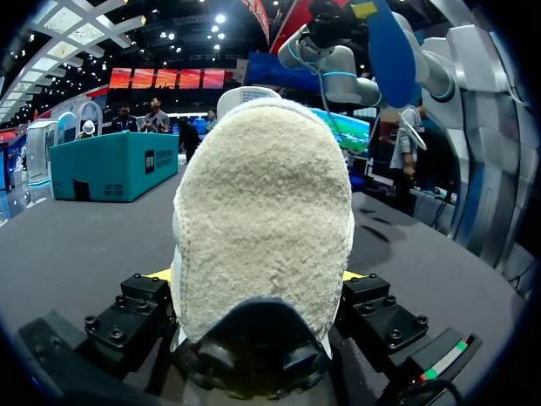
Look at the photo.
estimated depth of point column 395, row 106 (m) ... 0.225
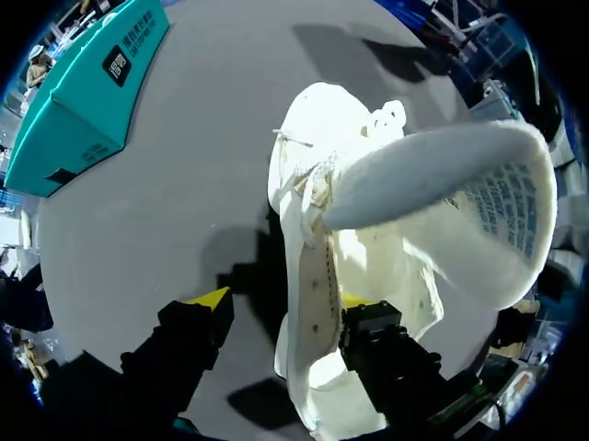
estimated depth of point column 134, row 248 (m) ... 0.162
